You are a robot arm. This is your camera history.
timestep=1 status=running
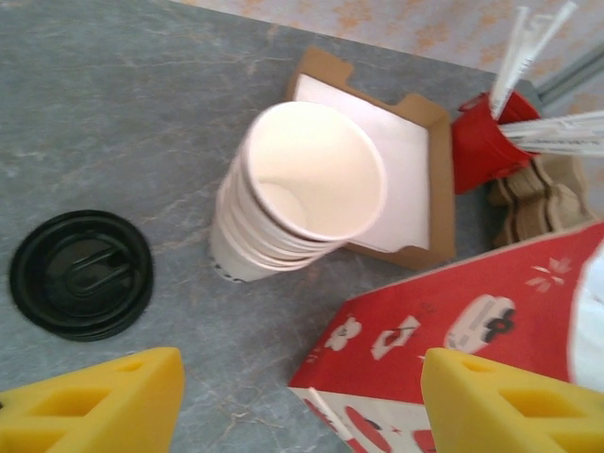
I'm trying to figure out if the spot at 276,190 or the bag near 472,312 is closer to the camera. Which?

the bag near 472,312

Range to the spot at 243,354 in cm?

33.4 cm

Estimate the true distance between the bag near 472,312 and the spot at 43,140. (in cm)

36.7 cm

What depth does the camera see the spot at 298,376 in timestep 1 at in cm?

33.3 cm

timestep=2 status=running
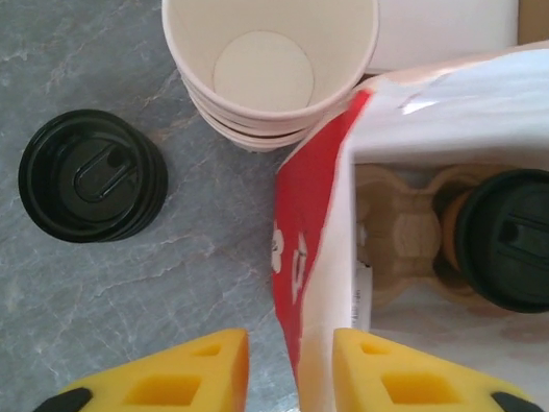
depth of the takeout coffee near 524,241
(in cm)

23.3 cm

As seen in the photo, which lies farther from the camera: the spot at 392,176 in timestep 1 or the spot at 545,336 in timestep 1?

the spot at 392,176 in timestep 1

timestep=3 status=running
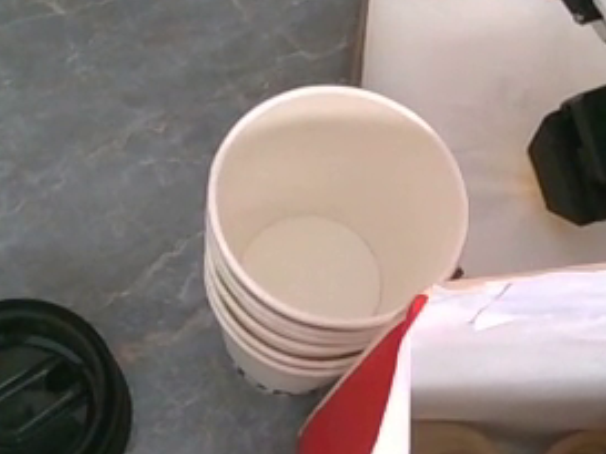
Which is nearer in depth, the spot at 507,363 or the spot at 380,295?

the spot at 507,363

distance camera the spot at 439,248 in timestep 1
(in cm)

43.5 cm

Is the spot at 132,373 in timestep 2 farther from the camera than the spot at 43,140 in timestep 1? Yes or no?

no

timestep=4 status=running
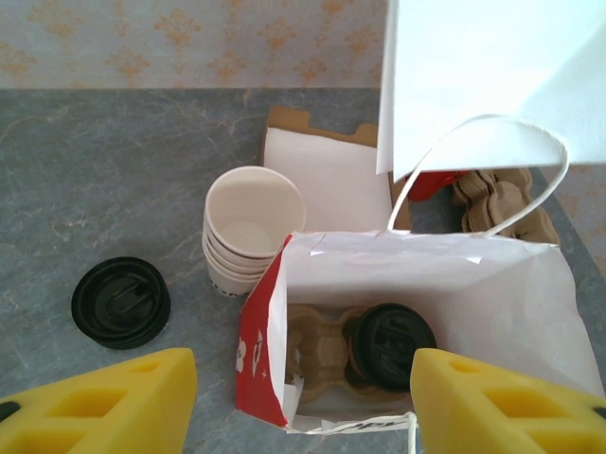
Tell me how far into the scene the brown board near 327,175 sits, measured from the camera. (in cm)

56.0 cm

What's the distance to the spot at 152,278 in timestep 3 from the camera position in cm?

46.0 cm

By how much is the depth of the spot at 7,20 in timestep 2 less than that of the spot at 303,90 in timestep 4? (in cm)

32.5 cm

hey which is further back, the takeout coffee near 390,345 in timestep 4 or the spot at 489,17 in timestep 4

the takeout coffee near 390,345 in timestep 4

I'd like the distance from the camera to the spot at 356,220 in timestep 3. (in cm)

37.1 cm

